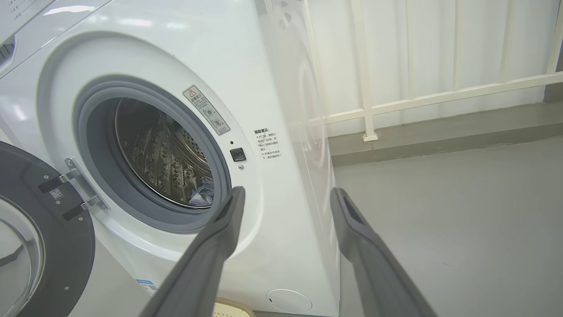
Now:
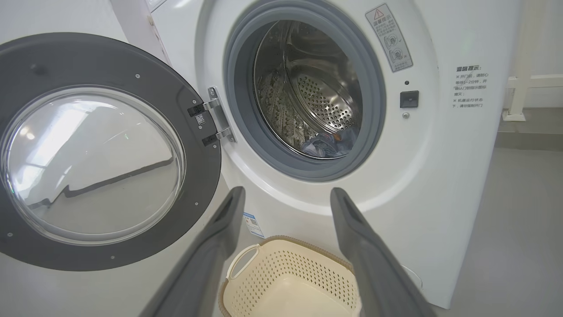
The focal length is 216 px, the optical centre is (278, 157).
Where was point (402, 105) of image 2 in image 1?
[235, 160]
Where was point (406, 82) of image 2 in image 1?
[231, 142]
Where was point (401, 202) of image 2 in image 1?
[262, 238]
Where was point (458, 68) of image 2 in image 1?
[255, 131]
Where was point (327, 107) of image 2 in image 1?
hidden
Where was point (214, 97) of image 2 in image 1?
[73, 167]
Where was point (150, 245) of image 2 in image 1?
out of view
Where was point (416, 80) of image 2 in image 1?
[237, 140]
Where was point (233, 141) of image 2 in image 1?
[105, 207]
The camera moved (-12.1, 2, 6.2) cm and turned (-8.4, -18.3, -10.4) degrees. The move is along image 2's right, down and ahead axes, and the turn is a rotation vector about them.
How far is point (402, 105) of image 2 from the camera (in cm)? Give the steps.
Match in image 1: (235, 160)
Lens distortion: small
With the camera's turn undone = (235, 160) rotated by (8.4, 18.3, 10.4) degrees = (307, 127)
Disparity in x = 307 - 402 = -95 px
Pixels from centre = 307 - 278 = 29 px
Depth = (focal length × move right - pixels from centre × move ahead) / disparity = (216 × (-12.1) - 29 × 6.2) / (-95) = (-2613.6 - 179.8) / (-95) = -2793.4 / (-95) = 29.4 cm
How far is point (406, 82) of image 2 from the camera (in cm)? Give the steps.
Match in image 1: (231, 142)
Lens distortion: small
With the camera's turn undone = (231, 142) rotated by (8.4, 18.3, 10.4) degrees = (307, 108)
Disparity in x = 307 - 406 = -99 px
Pixels from centre = 307 - 278 = 29 px
Depth = (focal length × move right - pixels from centre × move ahead) / disparity = (216 × (-12.1) - 29 × 6.2) / (-99) = (-2613.6 - 179.8) / (-99) = -2793.4 / (-99) = 28.2 cm
